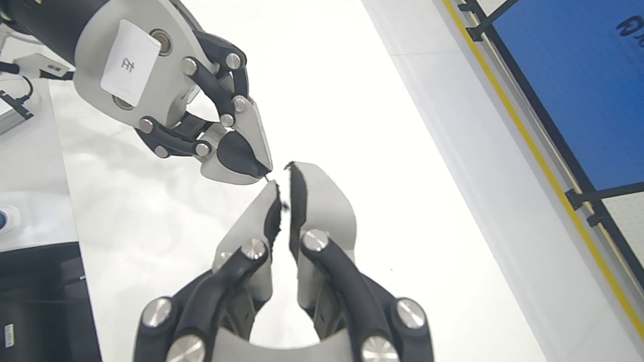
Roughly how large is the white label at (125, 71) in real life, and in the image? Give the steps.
True size ~ 3.7 cm
Edge pixels: (115, 96), (142, 30)
Size in the image = sqrt((142 - 115)**2 + (96 - 30)**2) = 71 px
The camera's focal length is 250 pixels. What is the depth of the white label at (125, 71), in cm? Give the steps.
Distance = focal length * true size / size in the image = 250 * 3.7 / 71 = 13.0 cm
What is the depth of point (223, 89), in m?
0.144
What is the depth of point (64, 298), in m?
0.519
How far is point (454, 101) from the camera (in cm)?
161.6
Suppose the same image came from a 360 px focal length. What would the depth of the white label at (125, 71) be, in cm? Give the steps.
Distance = focal length * true size / size in the image = 360 * 3.7 / 71 = 18.8 cm
